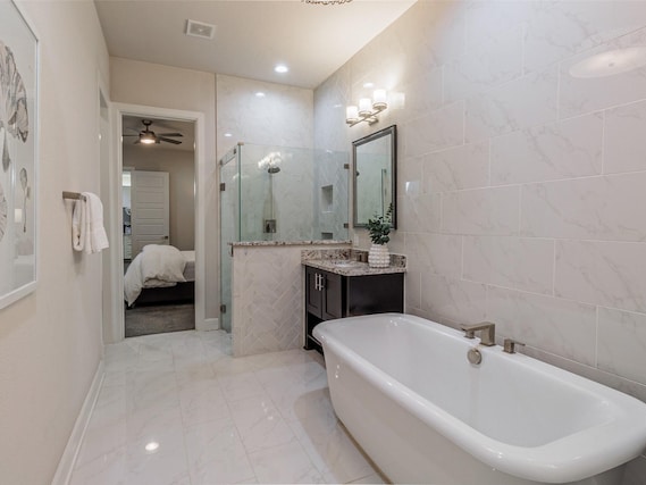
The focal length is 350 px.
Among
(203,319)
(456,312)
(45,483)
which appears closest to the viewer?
(45,483)

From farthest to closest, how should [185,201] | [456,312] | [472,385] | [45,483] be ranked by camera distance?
[185,201], [456,312], [472,385], [45,483]

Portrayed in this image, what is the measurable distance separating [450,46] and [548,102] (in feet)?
2.80

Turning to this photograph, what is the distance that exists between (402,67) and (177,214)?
548 cm

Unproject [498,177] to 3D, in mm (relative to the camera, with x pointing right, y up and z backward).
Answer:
(958, 354, -1979)

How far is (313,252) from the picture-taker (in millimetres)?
3368

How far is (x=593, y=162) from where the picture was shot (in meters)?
1.57

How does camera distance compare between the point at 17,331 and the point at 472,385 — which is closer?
the point at 17,331

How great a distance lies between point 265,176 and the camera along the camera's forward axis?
354 cm

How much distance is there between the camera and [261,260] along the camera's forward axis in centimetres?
318

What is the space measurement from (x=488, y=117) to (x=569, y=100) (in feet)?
1.41

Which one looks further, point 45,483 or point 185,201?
point 185,201

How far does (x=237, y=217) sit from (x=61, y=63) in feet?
6.00

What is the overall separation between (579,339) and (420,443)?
0.90 meters

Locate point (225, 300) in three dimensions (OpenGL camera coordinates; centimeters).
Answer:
(-106, -62, -379)

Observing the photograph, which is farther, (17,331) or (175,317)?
(175,317)

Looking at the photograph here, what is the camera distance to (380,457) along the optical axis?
63.6 inches

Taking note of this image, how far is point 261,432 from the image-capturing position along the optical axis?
1.99 m

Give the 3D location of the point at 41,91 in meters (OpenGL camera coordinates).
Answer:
(-1.10, 0.59, -1.34)

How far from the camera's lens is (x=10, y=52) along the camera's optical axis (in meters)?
1.03

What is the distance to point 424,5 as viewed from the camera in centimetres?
249

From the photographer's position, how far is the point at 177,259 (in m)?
4.78

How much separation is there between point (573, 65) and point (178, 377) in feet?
10.1
